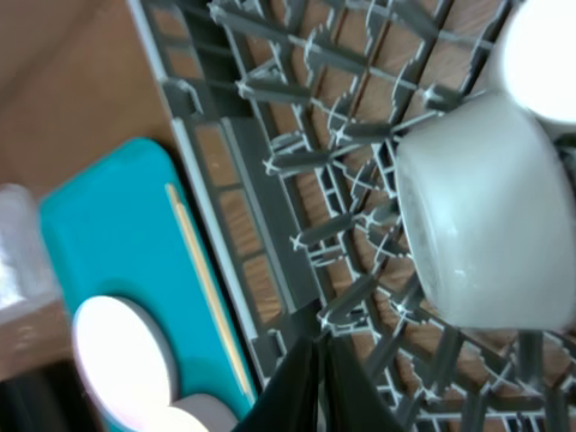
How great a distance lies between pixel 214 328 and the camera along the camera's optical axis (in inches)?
17.25

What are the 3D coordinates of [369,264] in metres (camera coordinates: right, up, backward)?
(0.066, -0.039, -0.313)

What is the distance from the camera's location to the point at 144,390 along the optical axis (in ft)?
1.71

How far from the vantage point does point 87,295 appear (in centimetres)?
57.1

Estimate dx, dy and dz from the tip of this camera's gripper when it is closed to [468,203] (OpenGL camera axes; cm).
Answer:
(6.3, 3.9, -5.1)

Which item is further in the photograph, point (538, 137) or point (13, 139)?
point (13, 139)

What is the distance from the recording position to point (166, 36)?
0.29 meters

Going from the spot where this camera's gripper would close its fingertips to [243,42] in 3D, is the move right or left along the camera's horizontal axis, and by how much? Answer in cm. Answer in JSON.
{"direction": "left", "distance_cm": 4.6}

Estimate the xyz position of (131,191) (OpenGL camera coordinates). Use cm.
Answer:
(-18.3, 2.9, -47.3)

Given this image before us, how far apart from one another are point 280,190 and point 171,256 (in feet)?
0.62

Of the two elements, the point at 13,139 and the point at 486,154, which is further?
the point at 13,139

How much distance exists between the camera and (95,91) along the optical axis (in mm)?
483

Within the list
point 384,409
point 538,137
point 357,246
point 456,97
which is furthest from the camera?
point 357,246

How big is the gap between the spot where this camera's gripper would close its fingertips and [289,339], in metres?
0.21

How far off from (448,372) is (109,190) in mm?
432

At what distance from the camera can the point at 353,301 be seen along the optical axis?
271 mm

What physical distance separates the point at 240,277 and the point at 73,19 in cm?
40.7

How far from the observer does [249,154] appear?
0.32 meters

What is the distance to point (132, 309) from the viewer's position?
49.9 cm

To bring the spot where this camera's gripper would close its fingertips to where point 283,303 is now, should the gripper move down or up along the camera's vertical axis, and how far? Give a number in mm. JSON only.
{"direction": "down", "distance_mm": 32}

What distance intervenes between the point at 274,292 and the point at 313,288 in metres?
0.04

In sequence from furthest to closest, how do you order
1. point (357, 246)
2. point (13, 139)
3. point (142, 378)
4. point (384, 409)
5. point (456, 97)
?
point (13, 139)
point (142, 378)
point (357, 246)
point (456, 97)
point (384, 409)

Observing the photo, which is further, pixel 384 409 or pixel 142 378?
pixel 142 378

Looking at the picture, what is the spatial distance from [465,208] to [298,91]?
18.6cm

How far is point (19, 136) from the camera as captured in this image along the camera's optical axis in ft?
1.96

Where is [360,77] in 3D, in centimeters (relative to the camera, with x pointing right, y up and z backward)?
(5.5, 10.4, -28.7)

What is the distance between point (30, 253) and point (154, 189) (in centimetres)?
31.8
